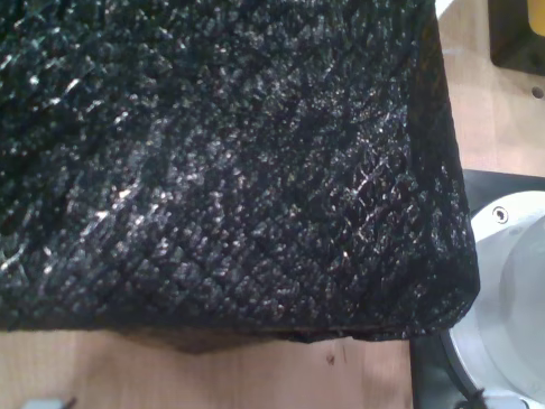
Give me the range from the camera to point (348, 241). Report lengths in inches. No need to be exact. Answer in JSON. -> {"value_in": 9}
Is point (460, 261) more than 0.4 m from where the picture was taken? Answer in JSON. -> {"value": false}
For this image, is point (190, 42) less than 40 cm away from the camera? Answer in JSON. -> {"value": true}
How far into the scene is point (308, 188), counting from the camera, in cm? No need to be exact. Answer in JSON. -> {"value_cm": 22}
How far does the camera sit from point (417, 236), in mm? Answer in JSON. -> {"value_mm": 231}
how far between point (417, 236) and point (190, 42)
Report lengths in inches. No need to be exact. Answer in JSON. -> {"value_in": 4}
